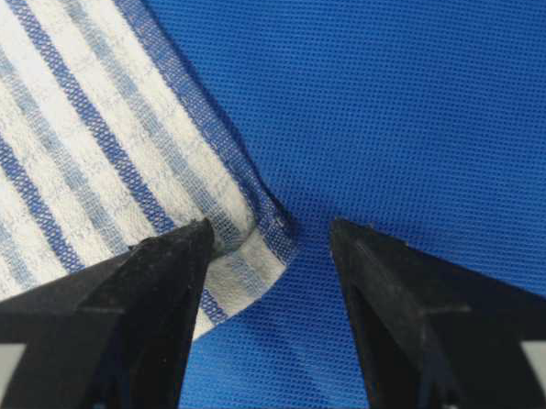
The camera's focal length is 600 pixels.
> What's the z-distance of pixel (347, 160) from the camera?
17.3cm
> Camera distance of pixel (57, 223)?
17.7cm
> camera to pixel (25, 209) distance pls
17.8cm
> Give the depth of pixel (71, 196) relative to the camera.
17.8cm
